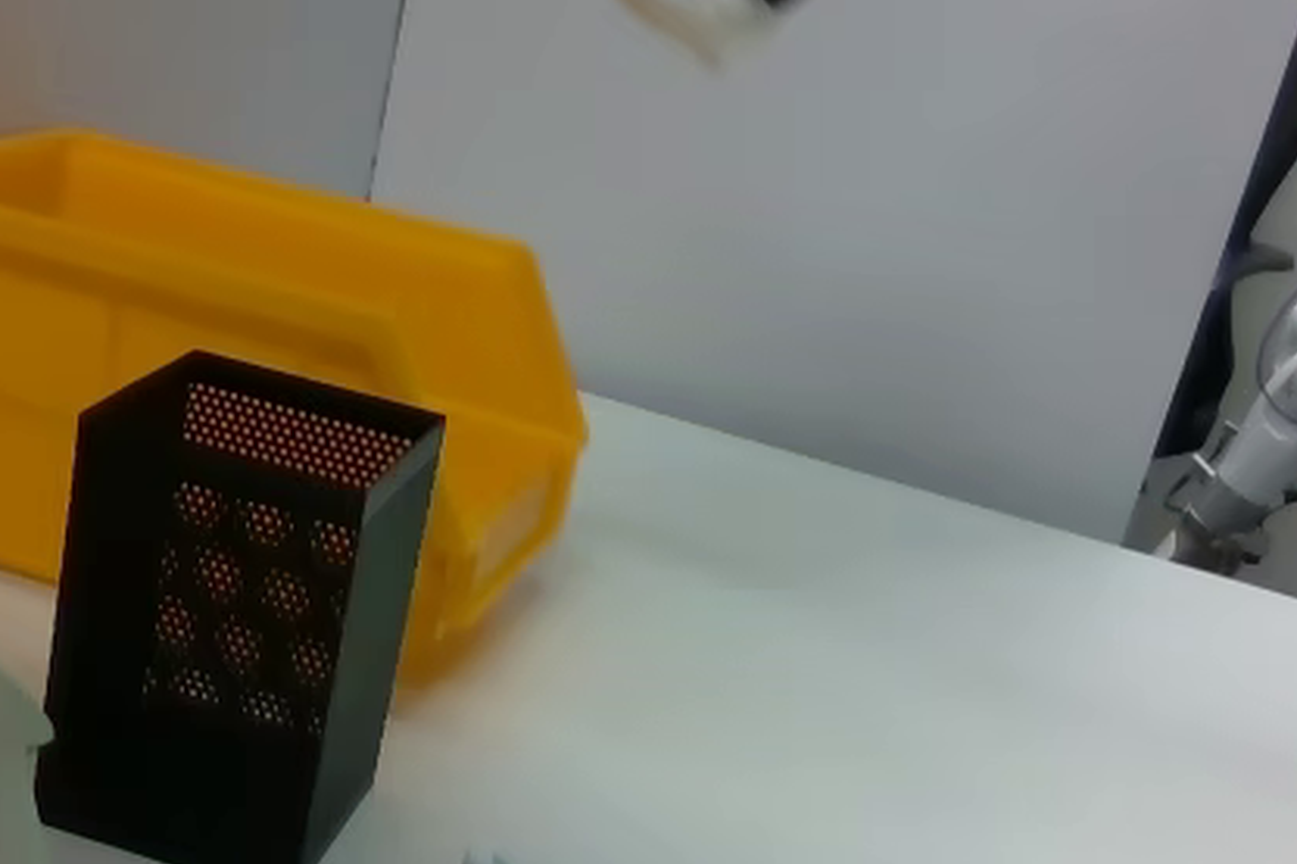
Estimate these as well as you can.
### What's the biggest dimension of the pen holder?
130 mm

### How far is the trash can from me, looking through this camera?
559 mm

### How far is the pen holder from me, looking through this camera?
447 mm

